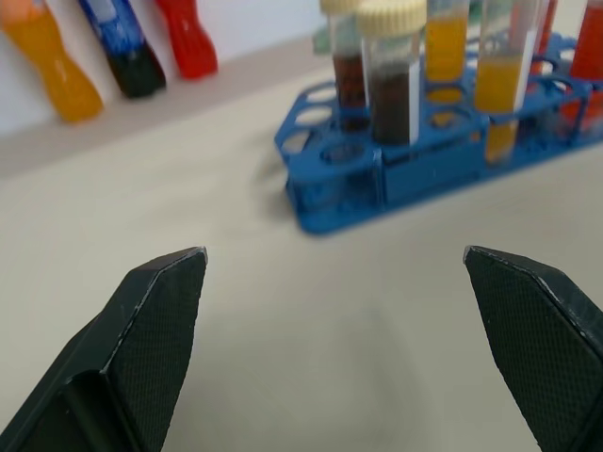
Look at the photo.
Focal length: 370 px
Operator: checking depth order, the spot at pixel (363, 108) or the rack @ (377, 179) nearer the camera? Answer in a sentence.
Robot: The rack @ (377, 179) is nearer the lens.
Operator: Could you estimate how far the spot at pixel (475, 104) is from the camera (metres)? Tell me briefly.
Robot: 0.234 m from the camera.
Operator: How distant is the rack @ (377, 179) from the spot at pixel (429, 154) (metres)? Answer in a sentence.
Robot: I get 0.033 m.
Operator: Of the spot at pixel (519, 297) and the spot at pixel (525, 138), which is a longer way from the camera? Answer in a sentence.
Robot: My answer is the spot at pixel (525, 138).
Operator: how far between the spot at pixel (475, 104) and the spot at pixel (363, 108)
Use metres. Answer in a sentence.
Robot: That's roughly 0.071 m.
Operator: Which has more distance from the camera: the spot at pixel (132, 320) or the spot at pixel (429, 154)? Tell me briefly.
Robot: Looks like the spot at pixel (429, 154).
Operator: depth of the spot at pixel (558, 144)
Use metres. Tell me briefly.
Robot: 0.248 m, roughly.
